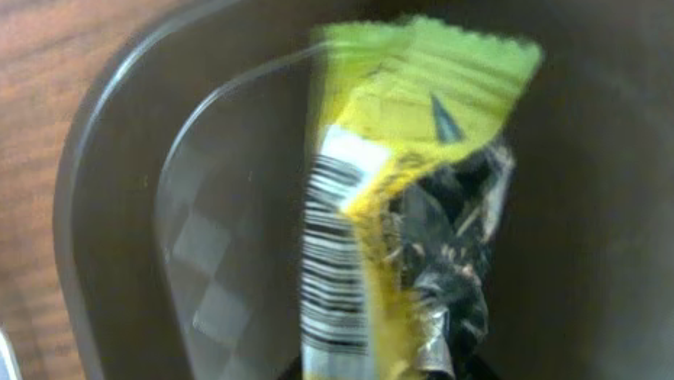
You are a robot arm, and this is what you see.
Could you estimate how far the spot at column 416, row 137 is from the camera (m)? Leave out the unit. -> 0.076
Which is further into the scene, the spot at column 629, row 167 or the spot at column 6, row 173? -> spot at column 6, row 173
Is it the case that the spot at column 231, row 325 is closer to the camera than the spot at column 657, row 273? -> No.
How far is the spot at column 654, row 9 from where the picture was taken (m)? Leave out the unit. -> 0.085
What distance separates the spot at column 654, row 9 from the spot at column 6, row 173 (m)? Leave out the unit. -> 0.164
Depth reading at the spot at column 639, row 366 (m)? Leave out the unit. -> 0.085
